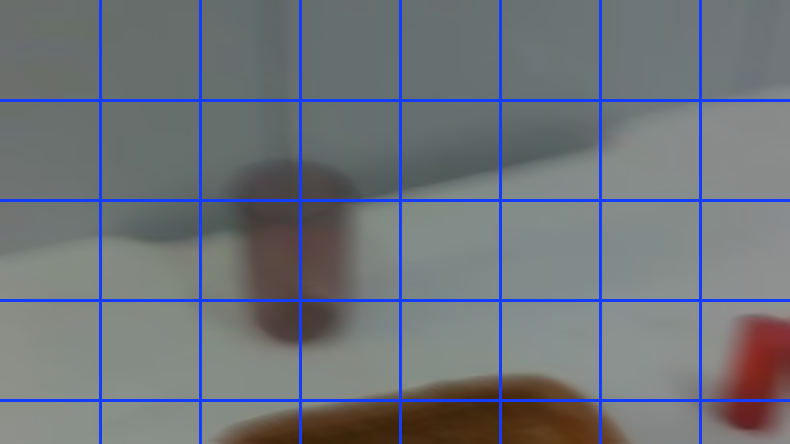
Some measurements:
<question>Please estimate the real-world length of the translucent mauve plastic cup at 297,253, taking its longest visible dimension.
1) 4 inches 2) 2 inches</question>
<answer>1</answer>
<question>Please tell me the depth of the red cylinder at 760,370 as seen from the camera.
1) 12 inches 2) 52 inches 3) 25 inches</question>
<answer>3</answer>
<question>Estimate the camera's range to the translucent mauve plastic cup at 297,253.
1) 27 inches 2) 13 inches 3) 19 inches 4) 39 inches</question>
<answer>1</answer>
